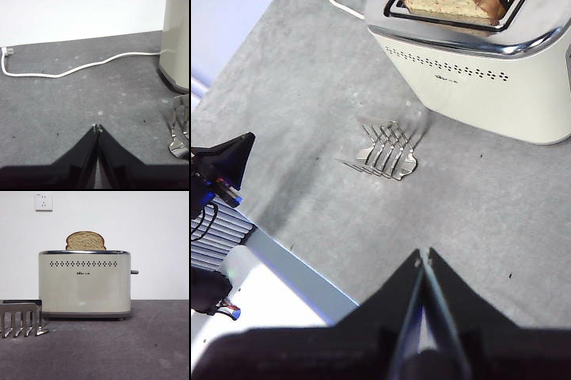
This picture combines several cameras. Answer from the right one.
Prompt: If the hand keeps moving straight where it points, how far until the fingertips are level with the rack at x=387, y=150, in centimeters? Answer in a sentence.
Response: The along-axis distance from the fingertips to the rack at x=387, y=150 works out to 42.9 cm.

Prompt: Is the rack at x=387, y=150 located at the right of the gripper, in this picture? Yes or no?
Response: No

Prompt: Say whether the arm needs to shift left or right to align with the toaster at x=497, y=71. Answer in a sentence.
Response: To bring the tool in line with the toaster at x=497, y=71, nudge it right.

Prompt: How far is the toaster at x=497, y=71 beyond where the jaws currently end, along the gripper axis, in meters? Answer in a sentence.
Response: Measured along the approach axis, the fingertips are short of the toaster at x=497, y=71 by 0.245 m.

